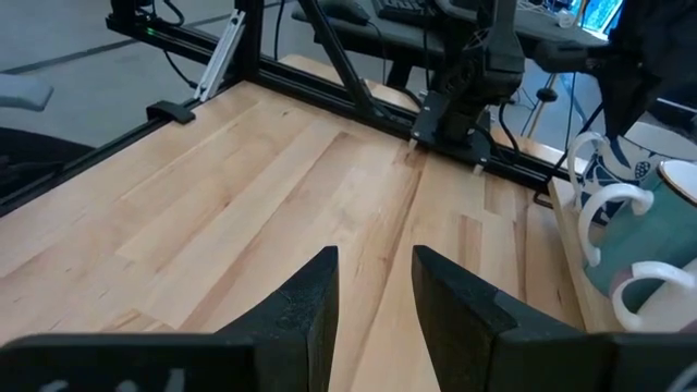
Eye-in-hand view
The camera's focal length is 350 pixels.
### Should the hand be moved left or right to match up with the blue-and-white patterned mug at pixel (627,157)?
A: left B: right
B

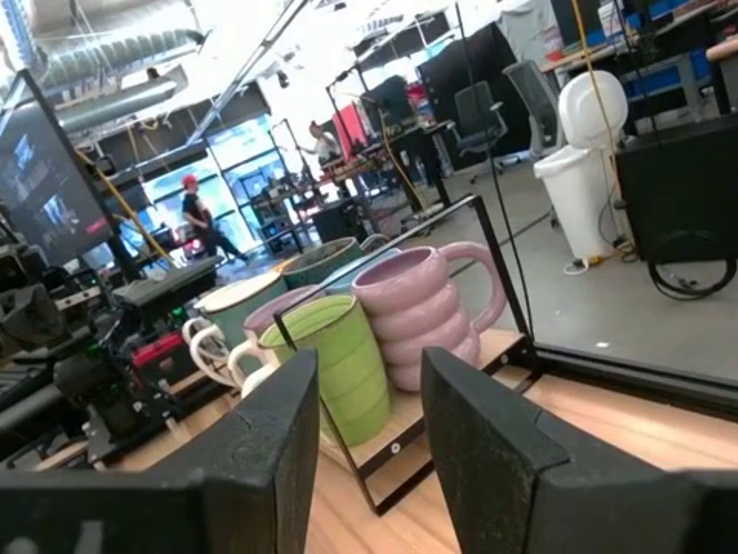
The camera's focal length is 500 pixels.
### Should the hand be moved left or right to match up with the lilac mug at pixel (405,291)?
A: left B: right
B

